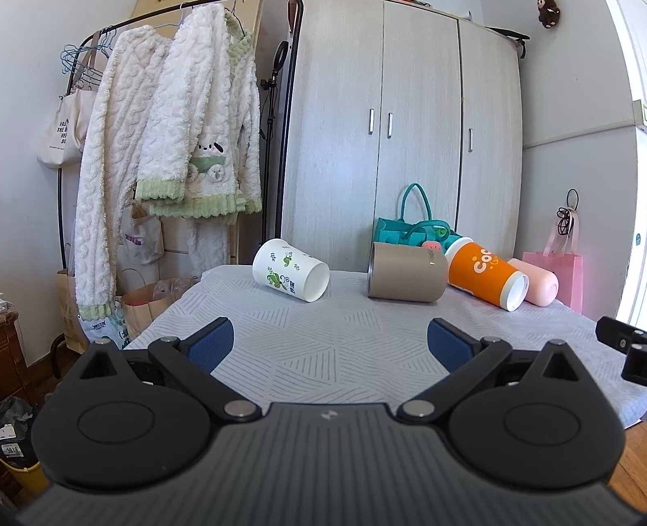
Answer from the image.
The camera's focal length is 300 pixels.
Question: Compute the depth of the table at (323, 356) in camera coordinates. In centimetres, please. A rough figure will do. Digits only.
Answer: 26

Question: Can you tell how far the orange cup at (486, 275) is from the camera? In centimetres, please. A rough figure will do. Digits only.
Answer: 41

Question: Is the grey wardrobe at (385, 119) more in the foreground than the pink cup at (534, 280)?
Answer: no

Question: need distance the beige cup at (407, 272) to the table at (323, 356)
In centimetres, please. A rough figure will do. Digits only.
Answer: 18

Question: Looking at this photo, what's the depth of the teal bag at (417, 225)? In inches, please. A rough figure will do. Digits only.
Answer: 38

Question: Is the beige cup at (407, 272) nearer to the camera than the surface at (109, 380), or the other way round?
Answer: surface at (109, 380)

